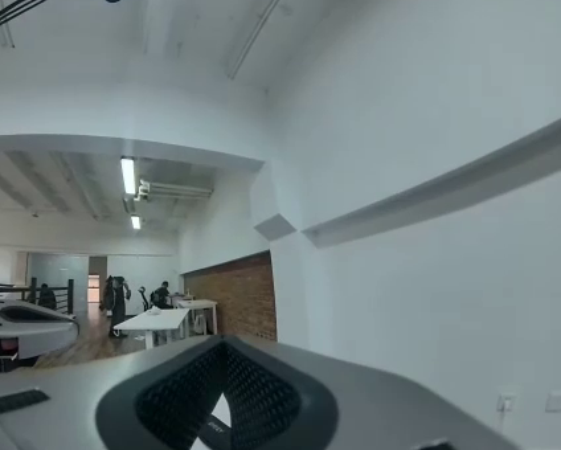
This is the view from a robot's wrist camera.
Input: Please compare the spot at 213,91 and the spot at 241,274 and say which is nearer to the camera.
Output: The spot at 213,91.
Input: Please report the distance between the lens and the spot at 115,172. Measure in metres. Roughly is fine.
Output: 2.3 meters.
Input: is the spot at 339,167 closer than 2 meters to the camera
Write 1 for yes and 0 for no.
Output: 1
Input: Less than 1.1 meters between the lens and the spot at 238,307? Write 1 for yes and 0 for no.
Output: 0
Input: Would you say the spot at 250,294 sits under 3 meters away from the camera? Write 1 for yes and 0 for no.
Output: 1
